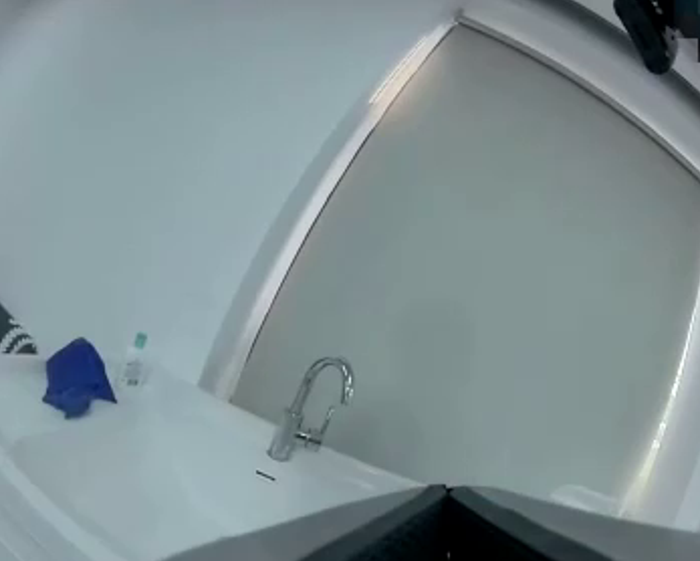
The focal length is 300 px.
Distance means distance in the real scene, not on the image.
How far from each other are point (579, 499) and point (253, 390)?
86.0 centimetres

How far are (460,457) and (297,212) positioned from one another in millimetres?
877

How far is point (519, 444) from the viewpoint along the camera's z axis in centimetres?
76.3

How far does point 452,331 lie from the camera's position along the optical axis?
0.869m

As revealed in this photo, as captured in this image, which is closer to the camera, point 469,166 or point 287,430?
point 287,430

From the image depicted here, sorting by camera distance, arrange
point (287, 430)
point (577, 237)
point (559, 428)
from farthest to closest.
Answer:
point (577, 237) → point (559, 428) → point (287, 430)

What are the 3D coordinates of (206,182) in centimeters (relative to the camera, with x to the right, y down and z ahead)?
(-40.1, -27.4, 86.3)

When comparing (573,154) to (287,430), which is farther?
(573,154)

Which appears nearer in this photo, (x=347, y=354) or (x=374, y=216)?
(x=347, y=354)

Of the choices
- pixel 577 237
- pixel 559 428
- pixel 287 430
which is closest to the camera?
pixel 287 430

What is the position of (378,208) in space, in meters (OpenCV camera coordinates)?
(0.084, -0.229, 0.985)

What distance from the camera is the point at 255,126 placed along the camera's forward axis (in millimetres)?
898

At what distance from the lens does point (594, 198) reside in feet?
3.094

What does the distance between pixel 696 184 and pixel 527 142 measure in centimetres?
108.3

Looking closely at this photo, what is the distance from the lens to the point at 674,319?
31.34 inches

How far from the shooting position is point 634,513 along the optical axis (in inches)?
24.21

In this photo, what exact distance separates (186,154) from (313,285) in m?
0.549

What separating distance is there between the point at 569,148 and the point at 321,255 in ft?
3.459

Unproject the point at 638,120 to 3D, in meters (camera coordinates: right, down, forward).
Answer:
(1.311, -0.893, 1.017)

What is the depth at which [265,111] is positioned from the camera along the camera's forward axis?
91.0cm

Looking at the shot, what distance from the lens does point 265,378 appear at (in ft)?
2.911

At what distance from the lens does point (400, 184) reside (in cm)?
100.2

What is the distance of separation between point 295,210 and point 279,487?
69.6 centimetres
